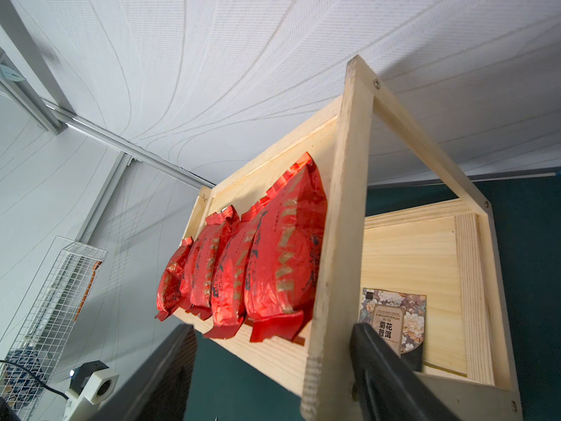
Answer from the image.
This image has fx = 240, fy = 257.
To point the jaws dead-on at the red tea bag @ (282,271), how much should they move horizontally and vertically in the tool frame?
0.7 cm right; 1.3 cm up
